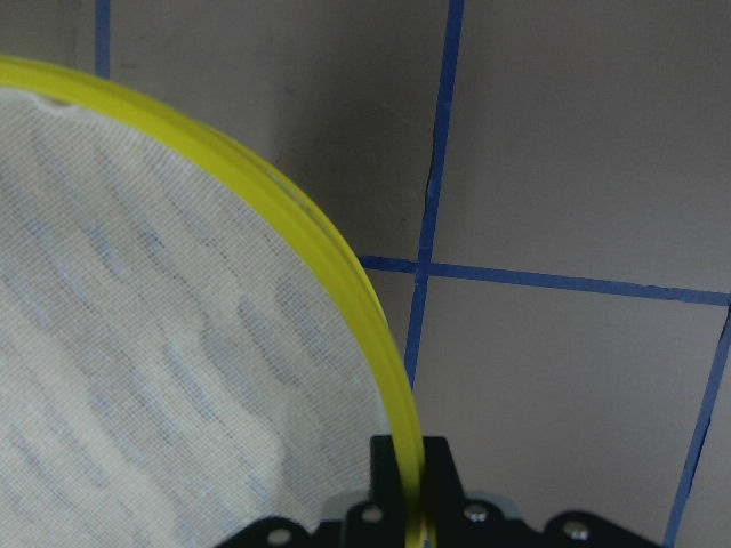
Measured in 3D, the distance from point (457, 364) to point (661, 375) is 15.9cm.
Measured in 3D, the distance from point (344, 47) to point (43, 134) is 24.4cm.
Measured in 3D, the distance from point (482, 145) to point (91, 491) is 30.5cm.
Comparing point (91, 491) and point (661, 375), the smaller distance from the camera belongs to point (91, 491).
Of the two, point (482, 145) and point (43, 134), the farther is point (482, 145).
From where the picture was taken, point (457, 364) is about 40.9cm away.
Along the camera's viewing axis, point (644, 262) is 38.9cm out.
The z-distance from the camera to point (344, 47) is 35.8cm.
